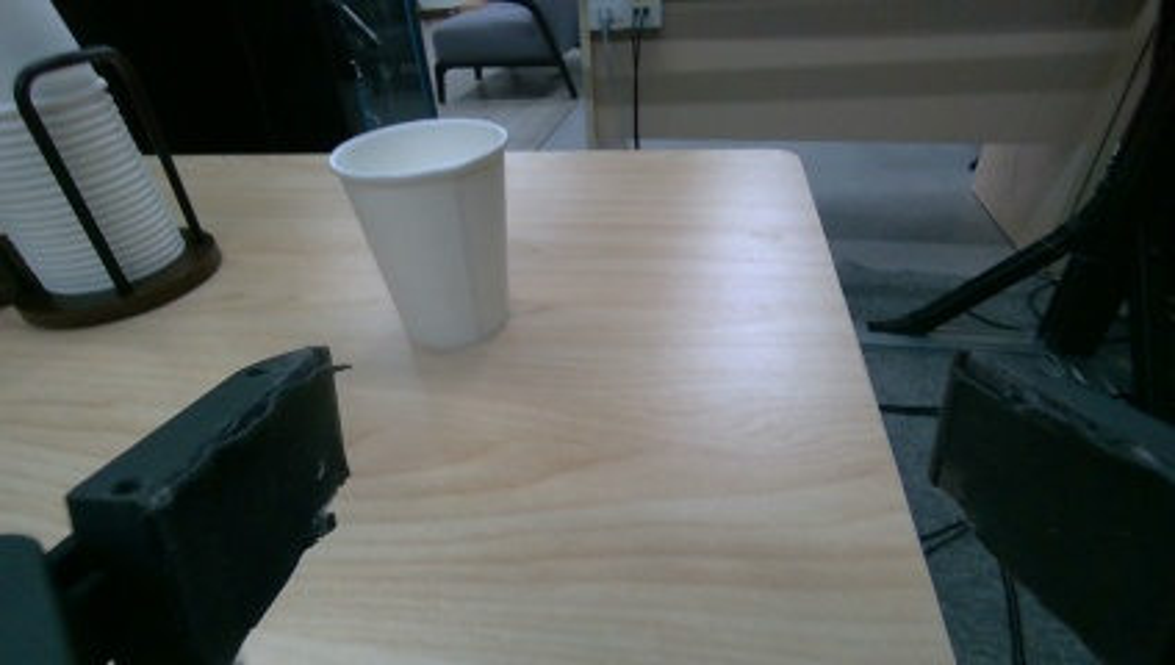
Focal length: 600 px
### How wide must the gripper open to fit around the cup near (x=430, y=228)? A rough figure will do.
6 cm wide.

